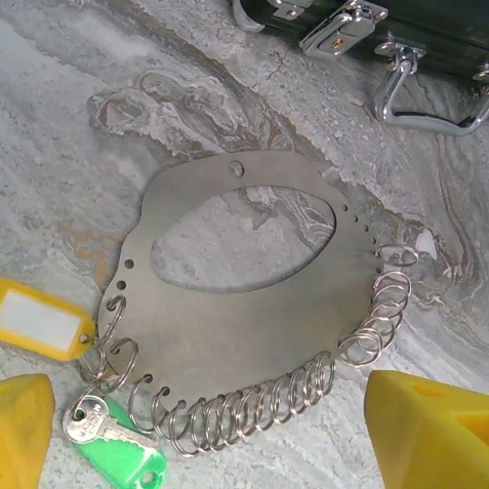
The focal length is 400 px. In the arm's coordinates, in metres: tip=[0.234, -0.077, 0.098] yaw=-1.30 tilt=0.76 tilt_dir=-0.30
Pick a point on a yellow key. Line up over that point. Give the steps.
Yellow key: pixel (8, 312)
Where the gripper would land: (115, 358)
Offset right in the image ≈ -0.042 m
Offset up in the image ≈ 0.019 m
Image right, in the arm's axes = (cos(yaw), sin(yaw)) = (cos(-1.30), sin(-1.30)) = (0.267, -0.964)
Image up, in the arm's axes = (-sin(yaw), cos(yaw)) = (0.964, 0.267)
Move = offset right × image right + offset up × image up = -0.042 × (0.267, -0.964) + 0.019 × (0.964, 0.267) = (0.007, 0.046) m
New position = tip + move = (0.234, -0.077) + (0.007, 0.046) = (0.241, -0.031) m
Distance to move = √(0.007² + 0.046²) = 0.047 m
Lined up already (within 0.02 m)? 0.047 ≥ 0.02, so no
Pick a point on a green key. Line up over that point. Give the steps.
Green key: pixel (99, 428)
Where the gripper would land: (115, 358)
Offset right in the image ≈ -0.006 m
Offset up in the image ≈ -0.028 m
Image right, in the arm's axes = (cos(yaw), sin(yaw)) = (cos(-1.30), sin(-1.30)) = (0.267, -0.964)
Image up, in the arm's axes = (-sin(yaw), cos(yaw)) = (0.964, 0.267)
Move = offset right × image right + offset up × image up = -0.006 × (0.267, -0.964) + (-0.028) × (0.964, 0.267) = (-0.029, -0.002) m
New position = tip + move = (0.234, -0.077) + (-0.029, -0.002) = (0.205, -0.079) m
Distance to move = √((-0.029)² + (-0.002)²) = 0.029 m
Lined up already (within 0.02 m)? 0.029 ≥ 0.02, so no
